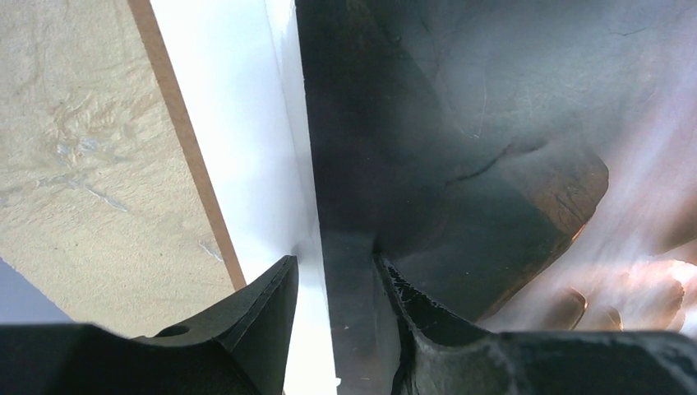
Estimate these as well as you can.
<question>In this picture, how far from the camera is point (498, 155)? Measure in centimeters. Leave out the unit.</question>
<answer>12.0</answer>
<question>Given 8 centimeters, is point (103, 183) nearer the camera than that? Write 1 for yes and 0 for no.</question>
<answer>0</answer>
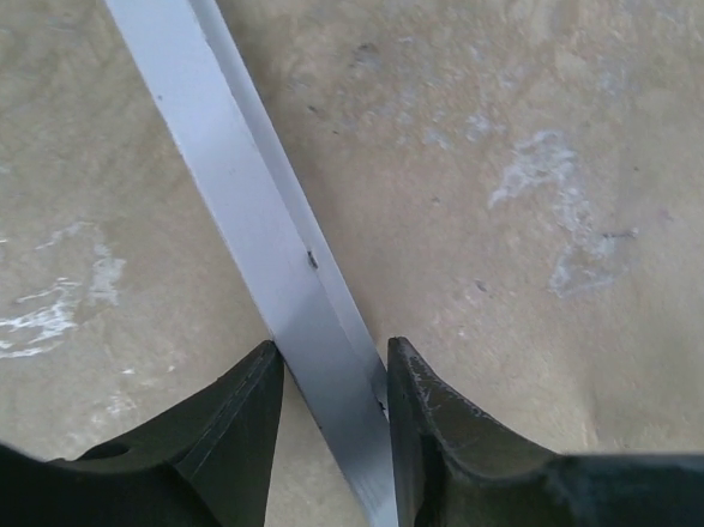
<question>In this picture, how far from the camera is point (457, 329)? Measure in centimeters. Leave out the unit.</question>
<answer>16.8</answer>
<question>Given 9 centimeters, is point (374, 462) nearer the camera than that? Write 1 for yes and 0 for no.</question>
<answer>0</answer>
